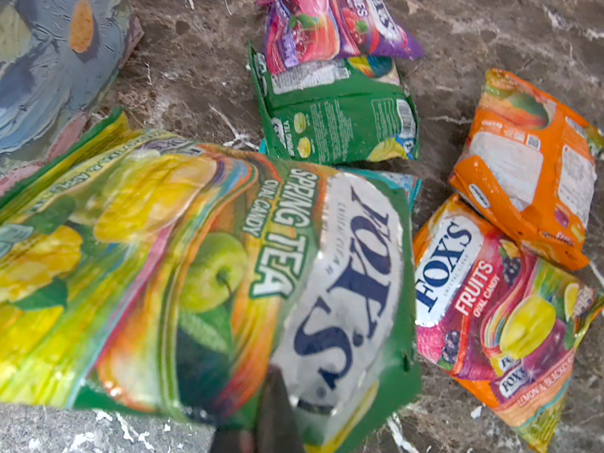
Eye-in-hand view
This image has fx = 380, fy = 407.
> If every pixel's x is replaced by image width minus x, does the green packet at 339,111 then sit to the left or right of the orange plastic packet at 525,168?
right
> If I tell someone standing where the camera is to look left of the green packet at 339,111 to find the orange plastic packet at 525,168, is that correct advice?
no
